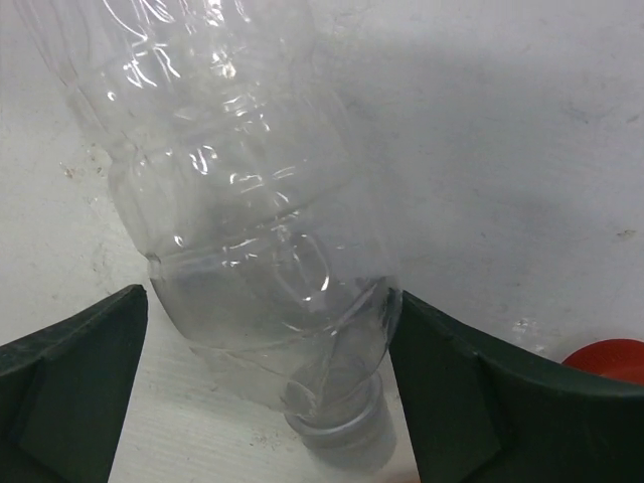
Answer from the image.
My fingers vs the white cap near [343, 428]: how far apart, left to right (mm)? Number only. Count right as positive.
30

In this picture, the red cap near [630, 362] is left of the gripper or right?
right

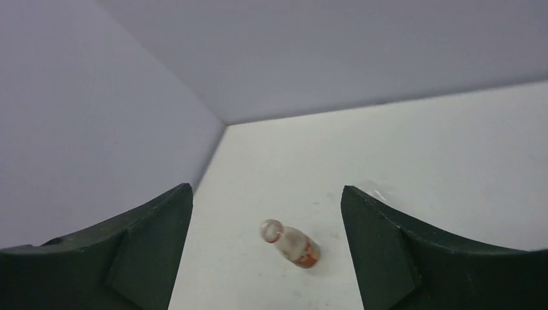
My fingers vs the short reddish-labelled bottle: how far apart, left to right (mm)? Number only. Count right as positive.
40

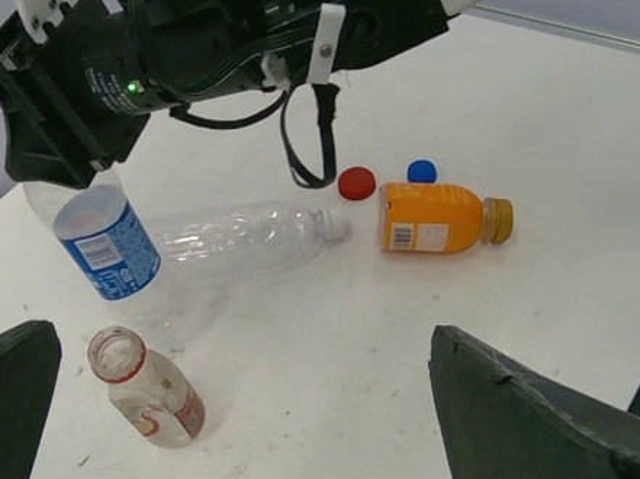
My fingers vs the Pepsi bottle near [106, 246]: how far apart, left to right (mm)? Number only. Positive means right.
-112

